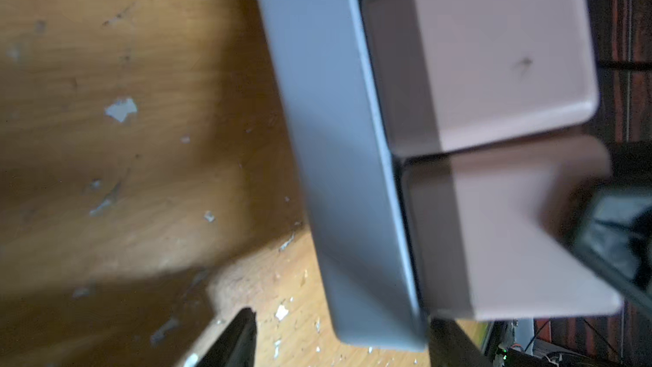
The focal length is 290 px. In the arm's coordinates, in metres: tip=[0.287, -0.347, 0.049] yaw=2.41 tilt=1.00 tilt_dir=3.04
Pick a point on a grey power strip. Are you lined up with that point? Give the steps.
Grey power strip: at (315, 93)
Going straight down, the gripper lands at: (336, 319)
Gap right in the picture ≈ -0.023 m
Gap up in the picture ≈ 0.063 m
Picture right, in the arm's axes = (cos(yaw), sin(yaw)) = (cos(2.41), sin(2.41)) = (-0.744, 0.668)
Picture up, in the arm's axes = (-sin(yaw), cos(yaw)) = (-0.668, -0.744)
Move = gap right × picture right + gap up × picture up = -0.023 × (-0.744, 0.668) + 0.063 × (-0.668, -0.744) = (-0.025, -0.062) m
Target = tip + move = (0.287, -0.347) + (-0.025, -0.062) = (0.262, -0.409) m
Length of the move = √((-0.025)² + (-0.062)²) = 0.067 m
Lined up (within 0.02 m)? 0.067 ≥ 0.02, so no
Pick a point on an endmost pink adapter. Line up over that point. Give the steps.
Endmost pink adapter: at (495, 241)
Going straight down, the gripper lands at: (336, 319)
Gap right in the picture ≈ 0.004 m
Gap up in the picture ≈ 0.029 m
Picture right, in the arm's axes = (cos(yaw), sin(yaw)) = (cos(2.41), sin(2.41)) = (-0.744, 0.668)
Picture up, in the arm's axes = (-sin(yaw), cos(yaw)) = (-0.668, -0.744)
Move = gap right × picture right + gap up × picture up = 0.004 × (-0.744, 0.668) + 0.029 × (-0.668, -0.744) = (-0.022, -0.019) m
Target = tip + move = (0.287, -0.347) + (-0.022, -0.019) = (0.265, -0.366) m
Length of the move = √((-0.022)² + (-0.019)²) = 0.029 m
Lined up before the move (within 0.02 m)? 0.029 ≥ 0.02, so no
